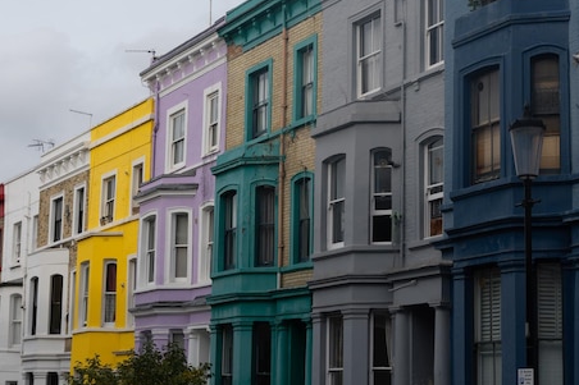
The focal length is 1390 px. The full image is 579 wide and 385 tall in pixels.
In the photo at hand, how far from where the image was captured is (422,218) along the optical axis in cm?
2783

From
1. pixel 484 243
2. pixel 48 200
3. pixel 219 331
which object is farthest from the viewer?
pixel 48 200

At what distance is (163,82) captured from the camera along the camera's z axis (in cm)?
4109

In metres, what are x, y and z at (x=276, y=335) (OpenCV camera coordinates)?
(-0.32, 3.39, 32.90)

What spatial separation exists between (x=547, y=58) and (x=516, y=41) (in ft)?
1.93

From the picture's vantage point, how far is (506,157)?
2339cm

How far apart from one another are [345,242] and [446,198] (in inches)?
136

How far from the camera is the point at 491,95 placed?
2439cm

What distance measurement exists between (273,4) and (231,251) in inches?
245

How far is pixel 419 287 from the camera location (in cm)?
2654

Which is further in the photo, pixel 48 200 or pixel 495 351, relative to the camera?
pixel 48 200

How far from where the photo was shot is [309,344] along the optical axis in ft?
103

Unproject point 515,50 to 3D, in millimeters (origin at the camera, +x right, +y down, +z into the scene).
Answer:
(3805, -2393, 23424)

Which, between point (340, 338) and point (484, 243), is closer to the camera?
point (484, 243)

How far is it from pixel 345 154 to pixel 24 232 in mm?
24836

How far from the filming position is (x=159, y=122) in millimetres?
40934

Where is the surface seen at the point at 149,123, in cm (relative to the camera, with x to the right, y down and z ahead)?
(-417, -206, 4147)

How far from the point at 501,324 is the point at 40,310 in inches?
1072

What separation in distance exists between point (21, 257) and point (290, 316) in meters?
22.0

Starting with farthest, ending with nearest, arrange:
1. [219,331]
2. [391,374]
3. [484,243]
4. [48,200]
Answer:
[48,200] → [219,331] → [391,374] → [484,243]

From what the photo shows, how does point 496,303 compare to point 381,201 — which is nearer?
point 496,303

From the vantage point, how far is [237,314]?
33718 millimetres

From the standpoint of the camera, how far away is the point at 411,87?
28.5m
